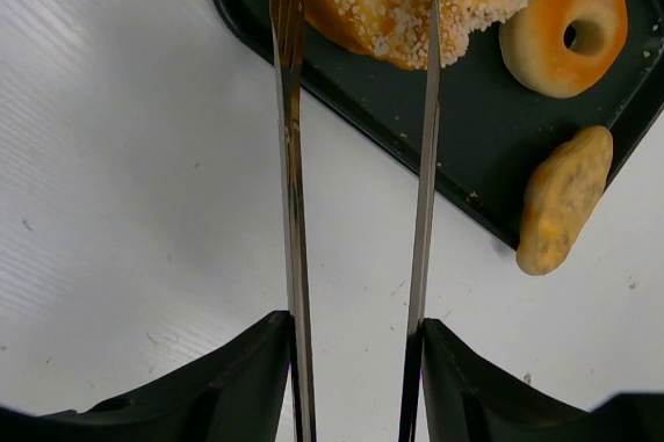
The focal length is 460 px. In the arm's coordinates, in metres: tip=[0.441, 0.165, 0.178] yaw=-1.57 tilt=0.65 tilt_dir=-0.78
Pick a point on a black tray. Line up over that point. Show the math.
Black tray: at (502, 128)
Going straight down, the gripper lands at: (240, 200)
Error right in the image ~ 0.196 m
Error up in the image ~ 0.031 m
Image right, in the arm's axes = (cos(yaw), sin(yaw)) = (cos(-1.57), sin(-1.57)) = (0.001, -1.000)
Image up, in the arm's axes = (-sin(yaw), cos(yaw)) = (1.000, 0.001)
Move = error right * image right + error up * image up = 0.196 * (0.001, -1.000) + 0.031 * (1.000, 0.001) = (0.031, -0.196) m
Goal = tip + move = (0.441, 0.165) + (0.031, -0.196) = (0.472, -0.031) m
Length of the move = sqrt(0.031**2 + (-0.196)**2) = 0.198 m
Lined up before moving (within 0.02 m)? 0.198 >= 0.02, so no
